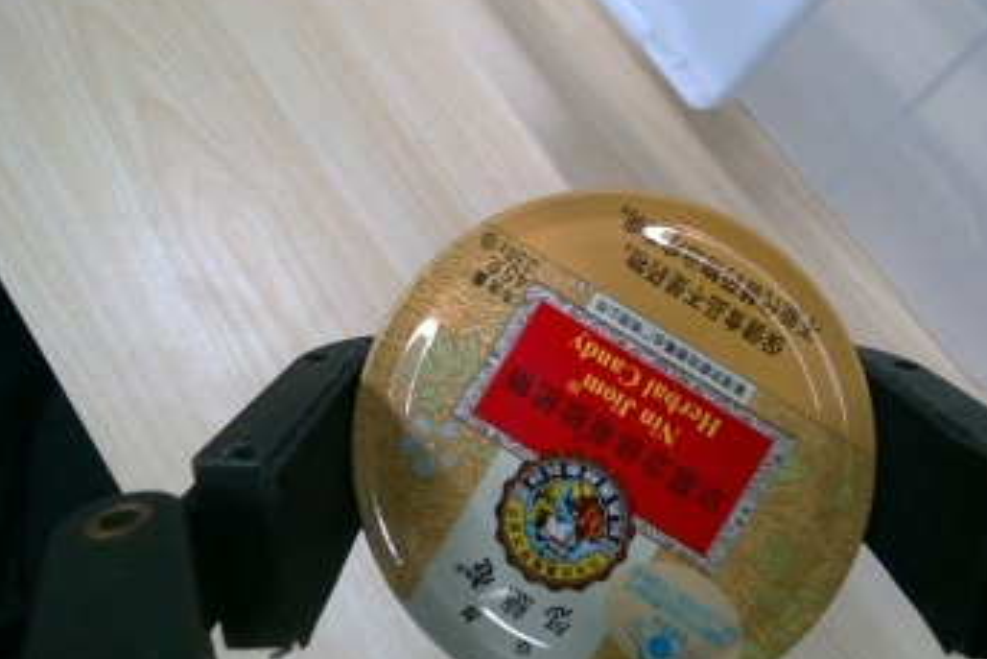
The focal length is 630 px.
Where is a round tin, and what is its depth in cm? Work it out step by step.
Location: (611, 453)
Endpoints: (355, 430), (870, 430)
Apparent size = 870 − 355 = 515 px
Physical size ≈ 6.6 cm
Depth = focal length × physical size ÷ apparent size = 630 × 6.6 ÷ 515 = 8.1 cm
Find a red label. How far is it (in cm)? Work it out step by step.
Location: (576, 398)
Endpoints: (507, 356), (737, 498)
Apparent size = √((737 − 507)² + (498 − 356)²) = 270 px
Physical size ≈ 3.4 cm
Depth = focal length × physical size ÷ apparent size = 630 × 3.4 ÷ 270 = 7.9 cm
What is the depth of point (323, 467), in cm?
7.6
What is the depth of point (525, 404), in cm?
8.0
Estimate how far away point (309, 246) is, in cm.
20.0
